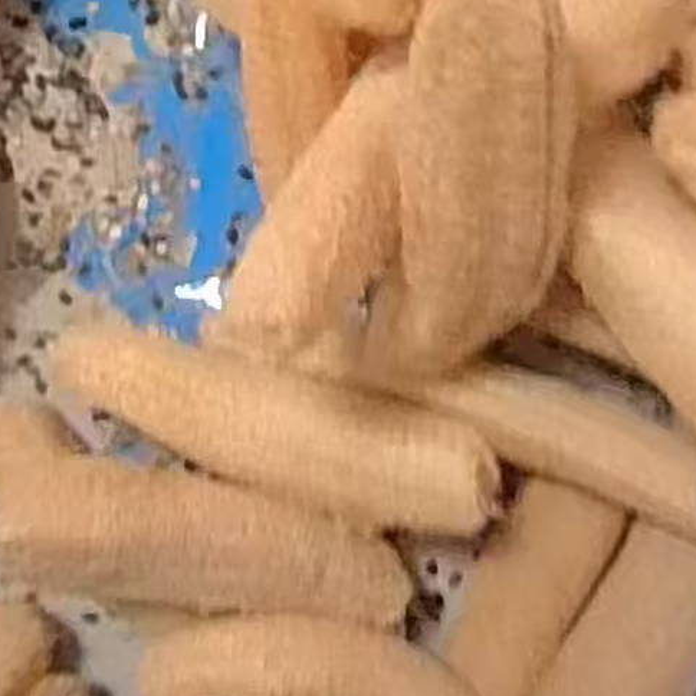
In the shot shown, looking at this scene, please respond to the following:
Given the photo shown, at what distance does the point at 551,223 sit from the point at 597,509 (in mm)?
215

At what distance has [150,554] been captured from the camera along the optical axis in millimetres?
605

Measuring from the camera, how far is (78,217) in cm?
70.7

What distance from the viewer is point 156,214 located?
70.4 cm

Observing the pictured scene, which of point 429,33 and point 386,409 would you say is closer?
point 429,33

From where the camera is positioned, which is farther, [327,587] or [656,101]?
[327,587]

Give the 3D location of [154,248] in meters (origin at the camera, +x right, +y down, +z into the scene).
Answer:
(-0.124, -0.064, 0.706)

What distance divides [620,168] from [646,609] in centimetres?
25.7

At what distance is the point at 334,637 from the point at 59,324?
10.40 inches

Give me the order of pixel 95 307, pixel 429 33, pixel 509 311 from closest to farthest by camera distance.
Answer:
pixel 429 33, pixel 509 311, pixel 95 307

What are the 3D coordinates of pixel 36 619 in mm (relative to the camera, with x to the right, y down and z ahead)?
(-199, 172, 712)

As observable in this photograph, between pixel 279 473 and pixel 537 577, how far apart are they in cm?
16.9

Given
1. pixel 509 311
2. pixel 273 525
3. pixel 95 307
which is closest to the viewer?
pixel 509 311

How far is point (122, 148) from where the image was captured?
2.298 ft

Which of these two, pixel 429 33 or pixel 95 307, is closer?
pixel 429 33

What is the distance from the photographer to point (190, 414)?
630 millimetres

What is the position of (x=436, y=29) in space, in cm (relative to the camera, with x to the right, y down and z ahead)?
(3.5, -12.6, 43.9)

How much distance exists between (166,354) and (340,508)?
0.430 feet

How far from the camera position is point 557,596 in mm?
678

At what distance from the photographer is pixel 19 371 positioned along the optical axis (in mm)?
721

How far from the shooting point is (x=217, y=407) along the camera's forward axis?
0.629 meters

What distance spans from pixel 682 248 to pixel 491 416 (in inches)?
6.08

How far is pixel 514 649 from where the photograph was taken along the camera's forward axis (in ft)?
2.242
